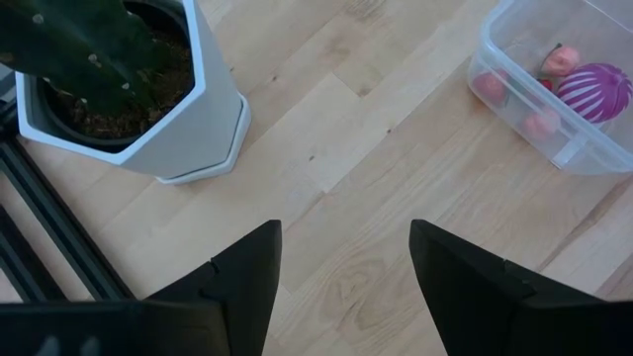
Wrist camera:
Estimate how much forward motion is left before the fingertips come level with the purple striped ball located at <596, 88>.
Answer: 19.7 centimetres
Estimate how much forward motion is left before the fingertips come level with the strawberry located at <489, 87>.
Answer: 21.2 centimetres
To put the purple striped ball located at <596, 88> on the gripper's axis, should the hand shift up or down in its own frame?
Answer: up
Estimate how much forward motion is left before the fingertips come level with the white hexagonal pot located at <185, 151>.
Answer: 15.1 centimetres
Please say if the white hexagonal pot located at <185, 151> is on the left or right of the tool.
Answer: left
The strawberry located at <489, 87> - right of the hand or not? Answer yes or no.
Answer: yes
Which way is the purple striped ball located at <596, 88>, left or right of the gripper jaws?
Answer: right
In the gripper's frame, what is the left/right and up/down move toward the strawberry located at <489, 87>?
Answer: right 14.7 centimetres, up 3.6 centimetres
